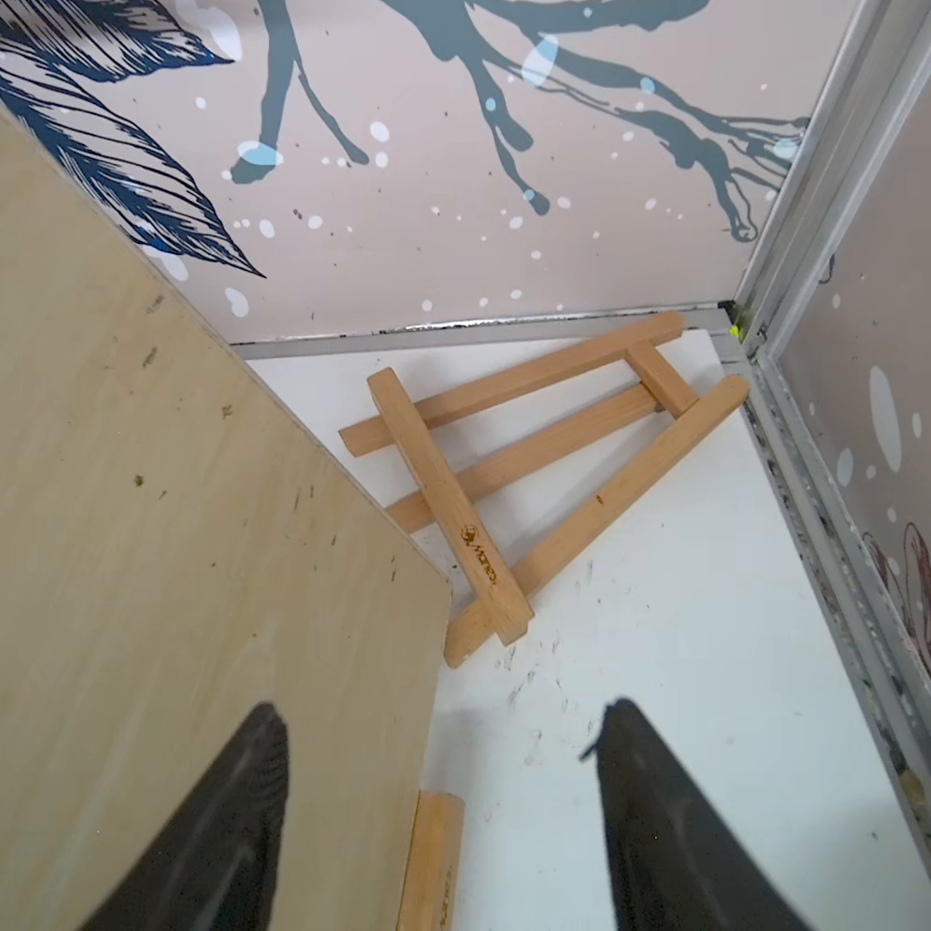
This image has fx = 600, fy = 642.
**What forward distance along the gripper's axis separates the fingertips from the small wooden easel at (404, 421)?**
29.6 centimetres

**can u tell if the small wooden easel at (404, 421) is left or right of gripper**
Left

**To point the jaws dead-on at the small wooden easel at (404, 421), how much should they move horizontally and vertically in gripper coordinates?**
Left by 3.0 centimetres / down by 11.5 centimetres

